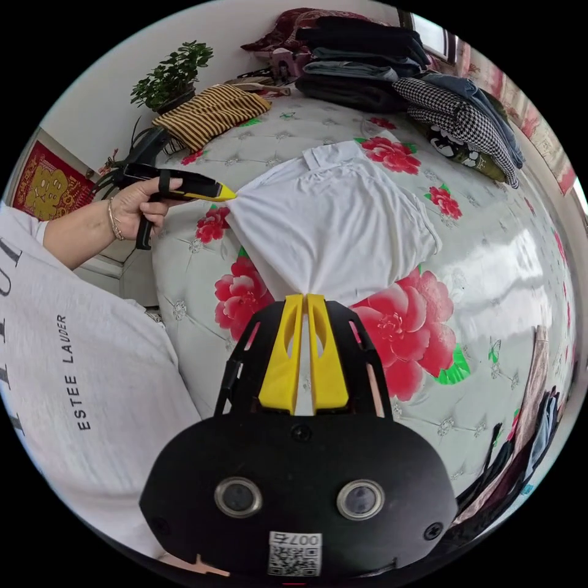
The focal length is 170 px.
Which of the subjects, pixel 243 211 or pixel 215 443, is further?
pixel 243 211

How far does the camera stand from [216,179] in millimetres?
290

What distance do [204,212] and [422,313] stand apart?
1.296ft

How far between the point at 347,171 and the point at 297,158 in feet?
0.341

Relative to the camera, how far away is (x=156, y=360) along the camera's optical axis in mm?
180

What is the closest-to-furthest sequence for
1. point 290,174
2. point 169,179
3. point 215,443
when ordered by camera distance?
point 215,443
point 169,179
point 290,174

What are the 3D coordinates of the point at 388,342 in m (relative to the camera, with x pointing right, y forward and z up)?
(0.118, 0.194, -0.053)

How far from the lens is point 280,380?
0.066 metres

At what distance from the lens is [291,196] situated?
0.236 metres

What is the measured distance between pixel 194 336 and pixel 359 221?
0.286 meters

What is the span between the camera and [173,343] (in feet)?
0.735

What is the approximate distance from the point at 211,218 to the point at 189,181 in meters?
0.095

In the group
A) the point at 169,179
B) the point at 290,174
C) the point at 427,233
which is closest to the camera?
the point at 169,179

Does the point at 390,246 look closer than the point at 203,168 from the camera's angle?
Yes

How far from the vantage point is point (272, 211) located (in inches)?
8.90

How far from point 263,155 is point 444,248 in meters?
0.389

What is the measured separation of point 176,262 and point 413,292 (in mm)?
376

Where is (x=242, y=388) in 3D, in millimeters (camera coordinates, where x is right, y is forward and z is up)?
(-21, 62, -36)

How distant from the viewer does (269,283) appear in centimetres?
21.6

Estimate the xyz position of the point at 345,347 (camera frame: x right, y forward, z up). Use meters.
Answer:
(0.024, 0.078, -0.023)

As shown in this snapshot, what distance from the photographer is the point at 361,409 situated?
5.4cm

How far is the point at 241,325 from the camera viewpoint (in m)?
0.219

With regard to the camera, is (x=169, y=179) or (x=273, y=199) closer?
(x=169, y=179)
